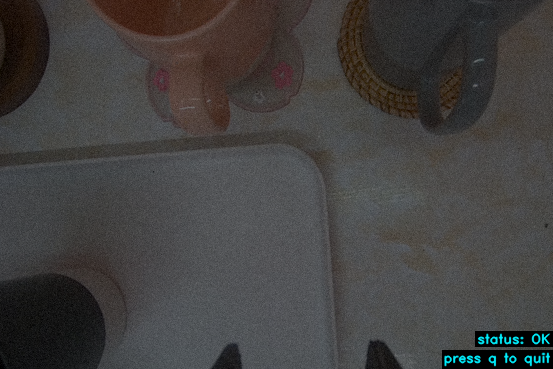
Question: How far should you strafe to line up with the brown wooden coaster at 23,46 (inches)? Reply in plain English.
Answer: Roughly 8.0in to the left for the brown wooden coaster at 23,46.

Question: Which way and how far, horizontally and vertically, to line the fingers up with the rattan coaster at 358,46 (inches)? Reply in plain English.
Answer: 1.7in to the right and 2.3in up, roughly.

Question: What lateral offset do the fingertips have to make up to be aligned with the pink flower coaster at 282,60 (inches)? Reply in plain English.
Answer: Best guess: 0.5in to the left.

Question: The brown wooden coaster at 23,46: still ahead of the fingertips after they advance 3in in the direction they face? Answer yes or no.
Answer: Yes.

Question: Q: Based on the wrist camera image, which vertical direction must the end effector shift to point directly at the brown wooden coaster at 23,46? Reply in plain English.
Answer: Shift up.

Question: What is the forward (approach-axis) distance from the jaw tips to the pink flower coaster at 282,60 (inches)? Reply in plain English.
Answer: Roughly 7.7in ahead of the tips.

